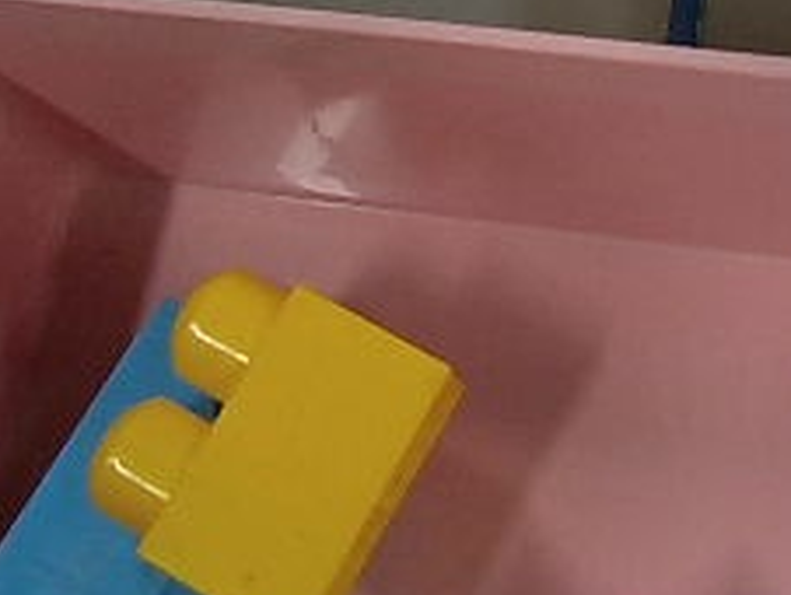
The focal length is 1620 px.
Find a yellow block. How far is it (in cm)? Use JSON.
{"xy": [264, 509], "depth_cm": 32.0}
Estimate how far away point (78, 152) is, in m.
0.40
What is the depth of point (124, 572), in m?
0.35
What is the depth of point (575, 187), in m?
0.36
